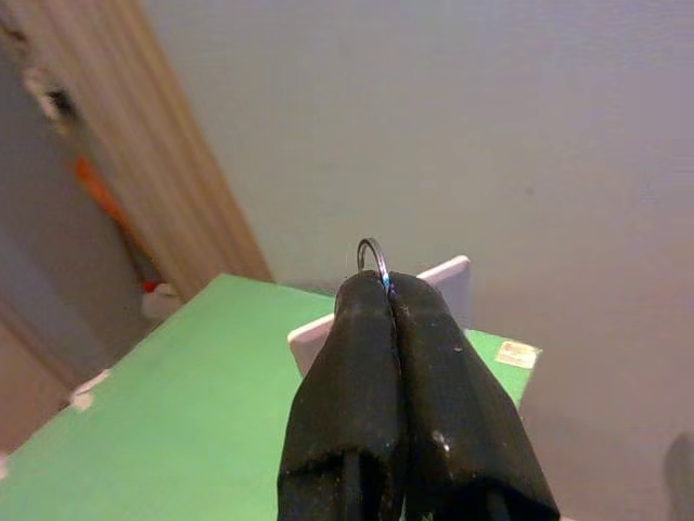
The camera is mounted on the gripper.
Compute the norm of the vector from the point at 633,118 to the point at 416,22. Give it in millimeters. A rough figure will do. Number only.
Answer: 174
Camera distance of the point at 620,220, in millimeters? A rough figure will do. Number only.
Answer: 371
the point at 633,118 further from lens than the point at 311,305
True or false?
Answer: False.
